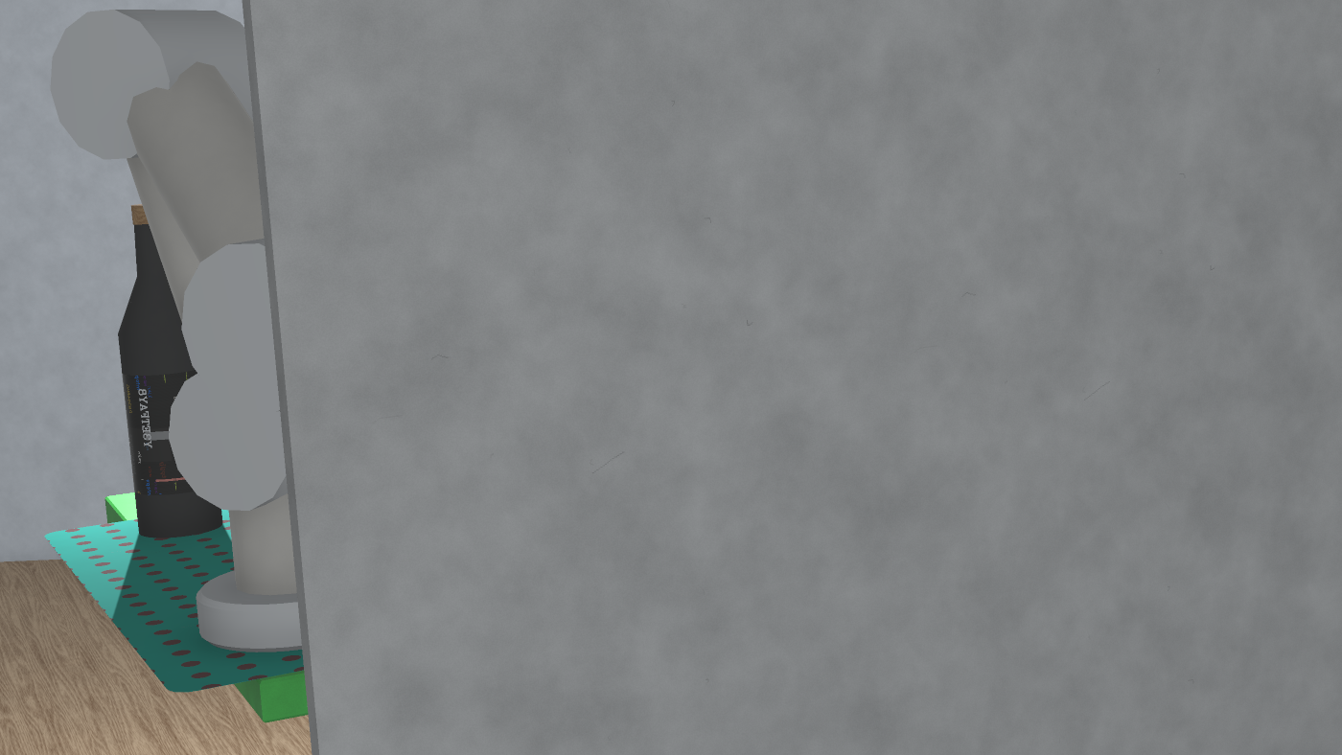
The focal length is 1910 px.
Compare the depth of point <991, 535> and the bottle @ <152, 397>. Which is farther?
bottle @ <152, 397>
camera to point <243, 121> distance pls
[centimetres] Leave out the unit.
131
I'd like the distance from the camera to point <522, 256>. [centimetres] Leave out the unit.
111
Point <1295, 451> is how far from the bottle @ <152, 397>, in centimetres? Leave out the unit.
98
